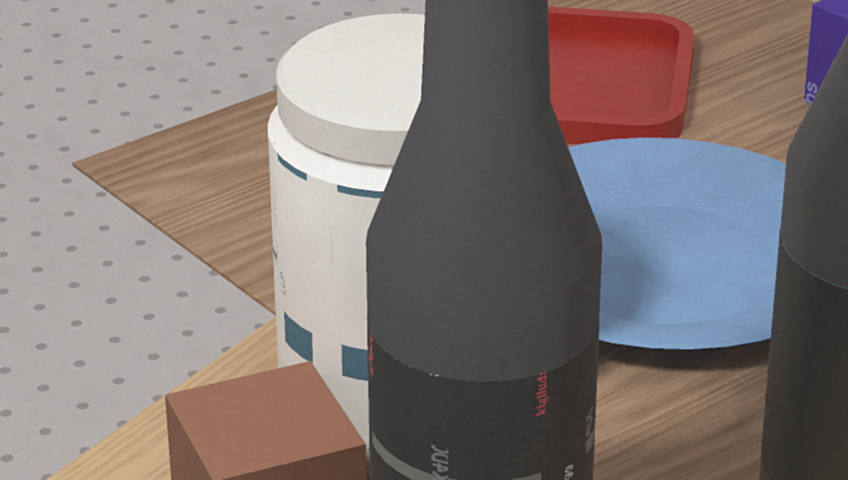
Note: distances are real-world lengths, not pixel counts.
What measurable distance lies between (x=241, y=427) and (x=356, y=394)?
4.4 cm

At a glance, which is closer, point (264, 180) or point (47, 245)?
point (264, 180)

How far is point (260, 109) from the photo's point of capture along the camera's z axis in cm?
96.1

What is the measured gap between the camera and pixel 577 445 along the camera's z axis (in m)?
0.626

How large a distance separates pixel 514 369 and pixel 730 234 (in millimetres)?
286

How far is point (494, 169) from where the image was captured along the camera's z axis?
0.582 m

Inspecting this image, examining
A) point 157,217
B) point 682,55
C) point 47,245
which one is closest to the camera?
point 157,217

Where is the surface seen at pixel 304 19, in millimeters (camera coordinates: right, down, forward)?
(-125, -231, 2535)

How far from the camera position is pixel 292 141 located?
27.89 inches

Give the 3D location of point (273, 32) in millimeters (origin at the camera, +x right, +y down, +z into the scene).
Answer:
(-156, -215, 2509)

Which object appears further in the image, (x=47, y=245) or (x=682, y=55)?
(x=47, y=245)

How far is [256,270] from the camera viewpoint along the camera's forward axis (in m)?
0.858

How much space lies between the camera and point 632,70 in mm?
981

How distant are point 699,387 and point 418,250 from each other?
0.229 m

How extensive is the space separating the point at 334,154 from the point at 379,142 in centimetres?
1.5

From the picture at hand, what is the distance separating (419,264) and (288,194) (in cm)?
12.7

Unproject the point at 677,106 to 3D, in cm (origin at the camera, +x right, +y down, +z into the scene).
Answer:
(9.8, -5.2, 94.0)

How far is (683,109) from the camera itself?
938 millimetres

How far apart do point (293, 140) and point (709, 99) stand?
0.301m

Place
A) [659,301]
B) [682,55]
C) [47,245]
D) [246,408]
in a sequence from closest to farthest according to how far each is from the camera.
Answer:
[246,408], [659,301], [682,55], [47,245]

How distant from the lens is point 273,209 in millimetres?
729

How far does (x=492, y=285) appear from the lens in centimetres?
58.8
